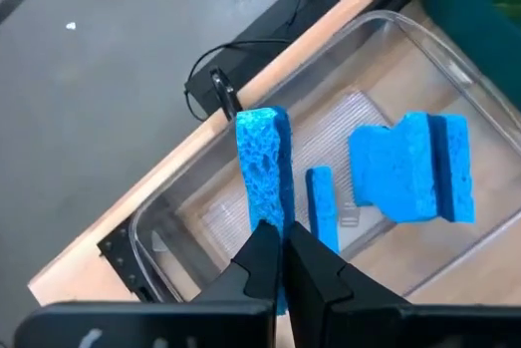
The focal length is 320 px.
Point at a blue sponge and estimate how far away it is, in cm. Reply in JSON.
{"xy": [320, 184], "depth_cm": 20.2}
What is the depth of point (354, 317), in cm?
5.3
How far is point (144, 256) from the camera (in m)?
0.315
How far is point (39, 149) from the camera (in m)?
1.339
